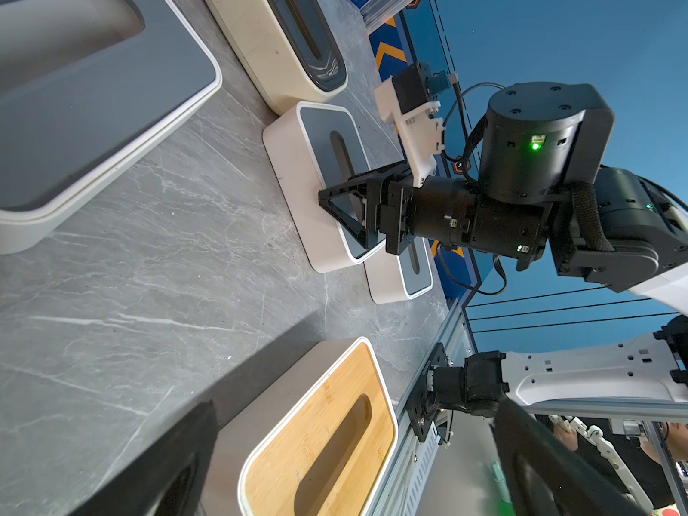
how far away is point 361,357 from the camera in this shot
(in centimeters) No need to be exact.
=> Roughly 31 centimeters from the viewpoint.
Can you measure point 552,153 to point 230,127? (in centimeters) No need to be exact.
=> ~29 centimeters
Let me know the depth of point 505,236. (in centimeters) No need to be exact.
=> Somewhere near 23 centimeters.
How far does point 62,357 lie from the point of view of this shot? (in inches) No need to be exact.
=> It's about 7 inches away.
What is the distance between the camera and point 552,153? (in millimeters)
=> Approximately 175 millimeters.
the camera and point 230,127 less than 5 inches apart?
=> No
